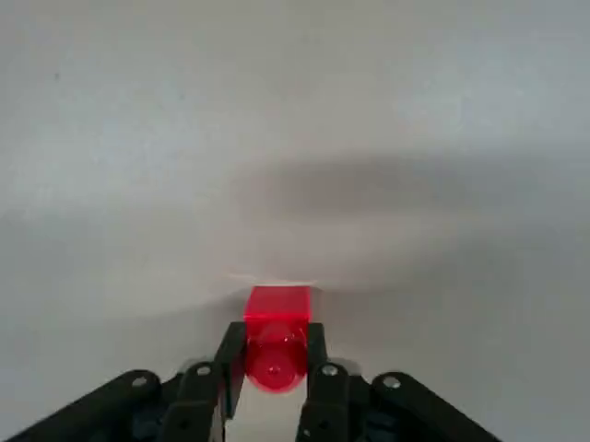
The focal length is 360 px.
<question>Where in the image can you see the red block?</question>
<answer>(276, 340)</answer>
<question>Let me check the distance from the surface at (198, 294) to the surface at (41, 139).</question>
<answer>0.110 metres</answer>
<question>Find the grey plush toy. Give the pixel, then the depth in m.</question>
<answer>I can't see the grey plush toy here.</answer>
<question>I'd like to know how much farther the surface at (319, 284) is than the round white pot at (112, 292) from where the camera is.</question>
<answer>I'd need a view that shows the round white pot, and this one doesn't.</answer>
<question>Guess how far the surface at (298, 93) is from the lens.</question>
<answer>0.177 metres</answer>
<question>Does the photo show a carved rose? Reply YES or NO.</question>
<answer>NO</answer>
